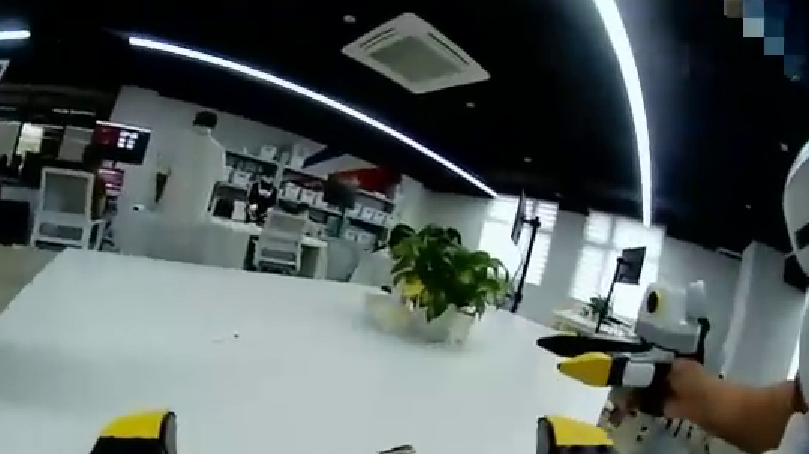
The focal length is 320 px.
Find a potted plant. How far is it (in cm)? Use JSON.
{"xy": [445, 280], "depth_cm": 84.9}
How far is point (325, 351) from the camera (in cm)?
65.1
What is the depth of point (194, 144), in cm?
204.5
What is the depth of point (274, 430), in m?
0.35
